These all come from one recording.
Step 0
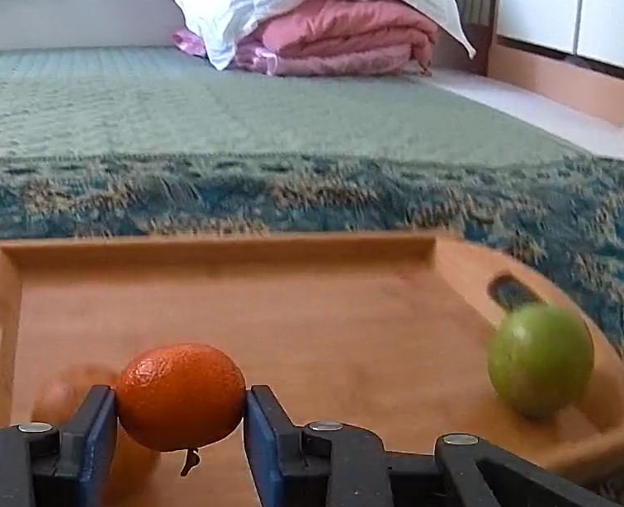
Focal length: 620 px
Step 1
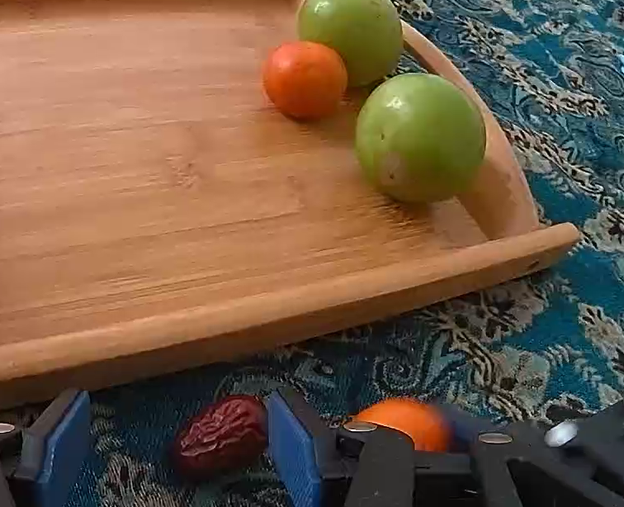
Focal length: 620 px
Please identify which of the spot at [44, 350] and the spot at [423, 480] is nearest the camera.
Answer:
the spot at [423, 480]
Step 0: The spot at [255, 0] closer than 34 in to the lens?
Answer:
no
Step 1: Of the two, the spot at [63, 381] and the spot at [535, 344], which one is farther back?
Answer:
the spot at [535, 344]
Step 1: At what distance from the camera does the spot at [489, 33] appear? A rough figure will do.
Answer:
18 in
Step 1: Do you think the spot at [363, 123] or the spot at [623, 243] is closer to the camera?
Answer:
the spot at [363, 123]
